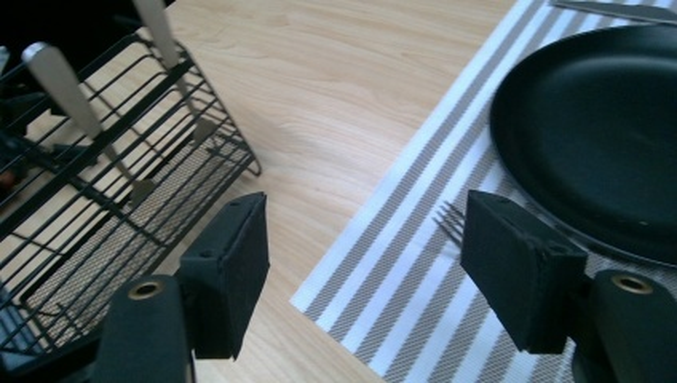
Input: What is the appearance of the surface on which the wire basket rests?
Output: Light wood-grain
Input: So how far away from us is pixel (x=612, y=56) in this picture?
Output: 28.4 centimetres
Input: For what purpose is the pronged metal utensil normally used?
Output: Picking up and eating food
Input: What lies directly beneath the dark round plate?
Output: A striped placemat
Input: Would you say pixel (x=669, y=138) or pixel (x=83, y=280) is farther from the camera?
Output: pixel (x=83, y=280)
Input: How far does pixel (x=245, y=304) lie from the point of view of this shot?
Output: 7.8 centimetres
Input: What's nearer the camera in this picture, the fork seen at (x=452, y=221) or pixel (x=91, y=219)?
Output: the fork seen at (x=452, y=221)
